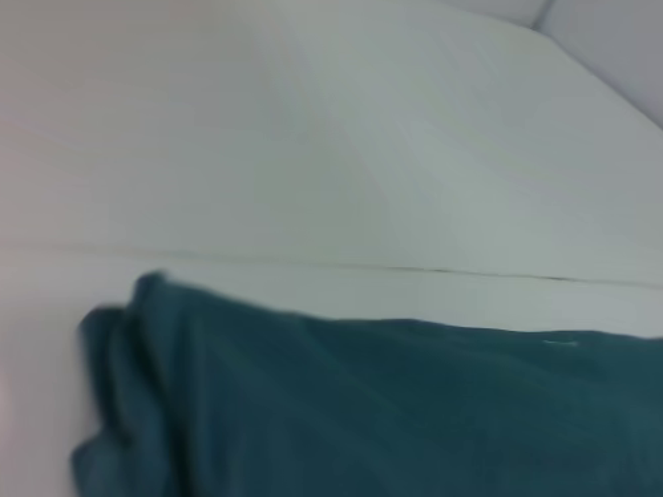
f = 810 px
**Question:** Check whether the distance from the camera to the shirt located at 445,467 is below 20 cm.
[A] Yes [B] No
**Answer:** B

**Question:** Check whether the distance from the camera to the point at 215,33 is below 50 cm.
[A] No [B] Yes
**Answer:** A

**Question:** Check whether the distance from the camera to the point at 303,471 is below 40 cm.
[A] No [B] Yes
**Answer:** B

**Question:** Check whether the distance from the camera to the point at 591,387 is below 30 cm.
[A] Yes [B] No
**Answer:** B

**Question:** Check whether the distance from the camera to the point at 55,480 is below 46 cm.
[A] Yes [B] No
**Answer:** A

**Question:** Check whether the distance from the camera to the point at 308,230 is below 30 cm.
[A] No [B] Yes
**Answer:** A

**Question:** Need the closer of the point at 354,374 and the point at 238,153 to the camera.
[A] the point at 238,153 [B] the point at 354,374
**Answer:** B

